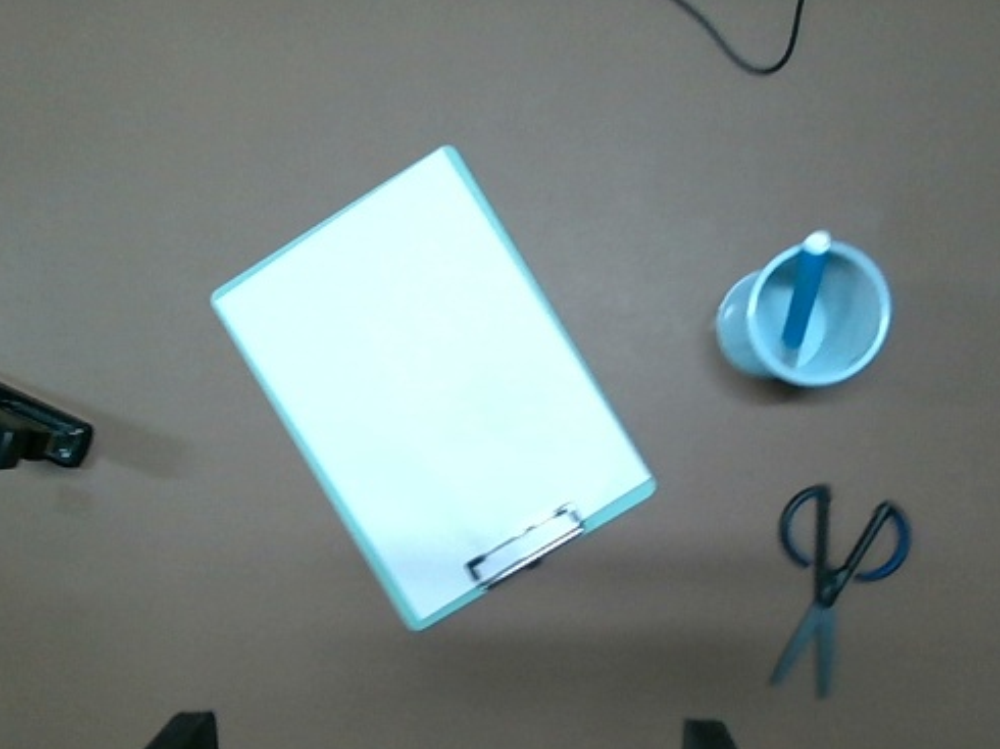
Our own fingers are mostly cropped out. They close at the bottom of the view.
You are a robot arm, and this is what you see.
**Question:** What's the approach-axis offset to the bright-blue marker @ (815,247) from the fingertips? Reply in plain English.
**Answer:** Around 332 millimetres forward.

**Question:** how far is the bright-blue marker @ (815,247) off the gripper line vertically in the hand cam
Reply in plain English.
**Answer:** Move 146 millimetres up.

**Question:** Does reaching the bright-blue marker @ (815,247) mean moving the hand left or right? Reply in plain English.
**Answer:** Right.

